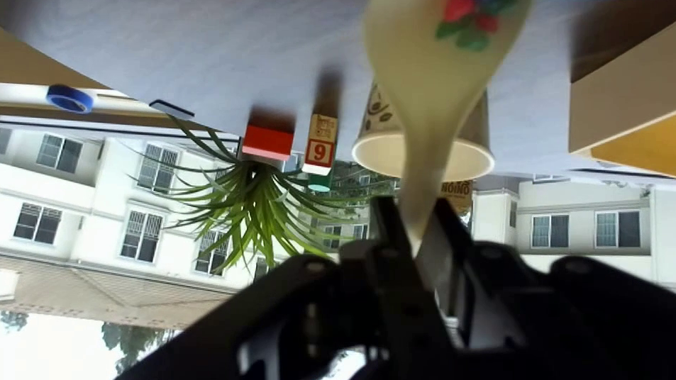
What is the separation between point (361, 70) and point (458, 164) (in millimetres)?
172

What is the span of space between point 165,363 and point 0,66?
134.1cm

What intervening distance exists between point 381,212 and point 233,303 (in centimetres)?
6.2

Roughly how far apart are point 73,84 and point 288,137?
28.50 inches

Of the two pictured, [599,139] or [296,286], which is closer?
[296,286]

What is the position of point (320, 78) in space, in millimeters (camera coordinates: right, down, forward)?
(-17, -106, 491)

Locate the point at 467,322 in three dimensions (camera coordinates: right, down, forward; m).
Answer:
(0.032, 0.033, 0.131)

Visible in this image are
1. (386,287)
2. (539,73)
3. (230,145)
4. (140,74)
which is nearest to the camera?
(386,287)

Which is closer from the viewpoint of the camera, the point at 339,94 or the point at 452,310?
the point at 452,310

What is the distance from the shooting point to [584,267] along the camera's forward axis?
0.123 meters

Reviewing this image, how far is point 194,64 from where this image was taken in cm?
50.1

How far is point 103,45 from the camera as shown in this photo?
480 mm

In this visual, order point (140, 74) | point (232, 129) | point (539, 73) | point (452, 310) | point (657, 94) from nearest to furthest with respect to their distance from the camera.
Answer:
point (452, 310) < point (657, 94) < point (539, 73) < point (140, 74) < point (232, 129)

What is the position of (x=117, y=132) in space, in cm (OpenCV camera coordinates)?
(-56.6, -14.8, 130.4)

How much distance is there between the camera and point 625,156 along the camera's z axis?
0.472 m

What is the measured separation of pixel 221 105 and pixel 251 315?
518 mm

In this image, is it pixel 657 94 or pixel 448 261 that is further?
pixel 657 94

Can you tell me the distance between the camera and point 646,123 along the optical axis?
38.3cm

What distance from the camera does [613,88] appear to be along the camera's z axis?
41.2 cm

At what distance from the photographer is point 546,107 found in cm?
51.2

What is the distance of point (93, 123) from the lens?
1.278 meters

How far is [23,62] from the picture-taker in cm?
115.0

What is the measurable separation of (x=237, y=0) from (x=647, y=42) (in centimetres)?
29.8
